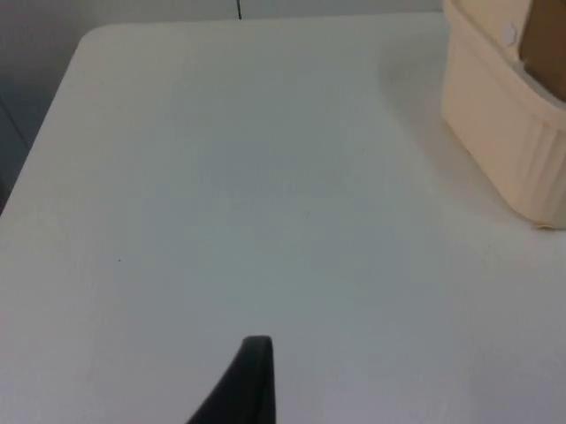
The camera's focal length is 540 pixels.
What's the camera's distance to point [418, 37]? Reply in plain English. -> The picture puts point [418, 37] at a depth of 70.1 cm.
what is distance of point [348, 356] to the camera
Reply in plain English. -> Point [348, 356] lies at roughly 40.8 cm from the camera.
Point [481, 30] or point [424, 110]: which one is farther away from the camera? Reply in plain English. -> Between point [481, 30] and point [424, 110], the greater distance from the camera belongs to point [424, 110].
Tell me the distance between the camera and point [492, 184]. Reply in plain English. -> From the lens, point [492, 184] is about 52.2 cm away.
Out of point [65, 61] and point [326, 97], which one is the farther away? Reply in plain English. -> For point [65, 61] versus point [326, 97], the deeper object is point [65, 61].
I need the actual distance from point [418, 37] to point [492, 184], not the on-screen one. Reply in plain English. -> As the crow flies, point [418, 37] to point [492, 184] is 27.1 cm.
